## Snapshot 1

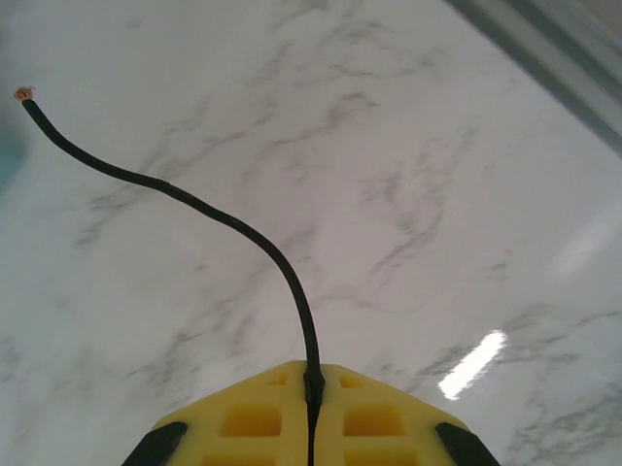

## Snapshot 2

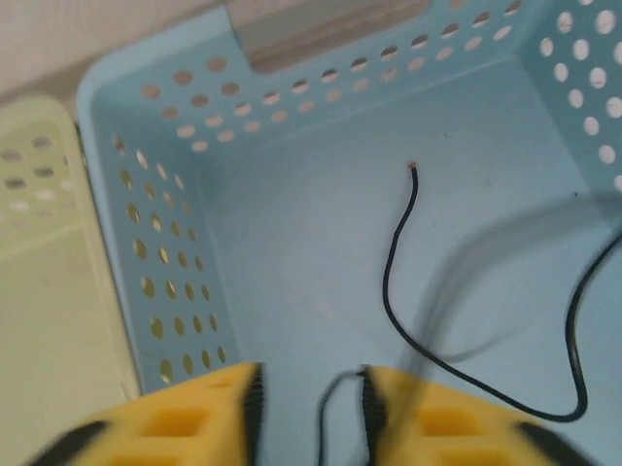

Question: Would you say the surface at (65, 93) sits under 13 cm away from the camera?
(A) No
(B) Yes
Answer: A

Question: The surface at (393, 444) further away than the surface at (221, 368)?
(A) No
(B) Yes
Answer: A

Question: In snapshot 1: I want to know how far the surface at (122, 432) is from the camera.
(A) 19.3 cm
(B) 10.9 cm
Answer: A

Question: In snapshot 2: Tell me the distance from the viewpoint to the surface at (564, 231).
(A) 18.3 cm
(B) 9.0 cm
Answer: A

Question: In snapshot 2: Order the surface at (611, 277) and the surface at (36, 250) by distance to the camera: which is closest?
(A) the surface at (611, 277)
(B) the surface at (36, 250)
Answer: A

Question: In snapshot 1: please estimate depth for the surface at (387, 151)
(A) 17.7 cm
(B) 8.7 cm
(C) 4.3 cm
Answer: A

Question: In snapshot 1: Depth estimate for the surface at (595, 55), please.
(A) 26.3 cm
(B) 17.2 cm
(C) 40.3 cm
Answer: B

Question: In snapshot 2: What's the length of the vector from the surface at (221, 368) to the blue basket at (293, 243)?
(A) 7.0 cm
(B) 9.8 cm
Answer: A

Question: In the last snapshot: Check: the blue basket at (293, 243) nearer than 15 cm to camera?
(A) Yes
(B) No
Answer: B

